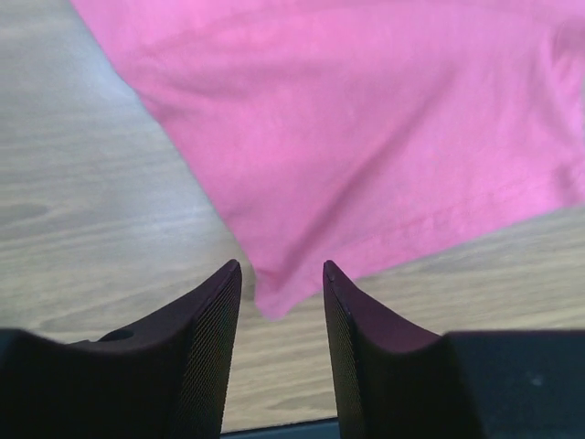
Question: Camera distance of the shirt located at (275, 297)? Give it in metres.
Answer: 0.218 m

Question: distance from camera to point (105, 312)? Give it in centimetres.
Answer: 21.5 cm

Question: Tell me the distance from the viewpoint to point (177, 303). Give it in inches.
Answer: 3.9 in

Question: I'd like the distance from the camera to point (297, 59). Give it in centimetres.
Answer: 17.3 cm

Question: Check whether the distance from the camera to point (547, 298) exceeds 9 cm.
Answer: yep

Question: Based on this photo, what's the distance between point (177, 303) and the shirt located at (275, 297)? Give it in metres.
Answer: 0.124 m

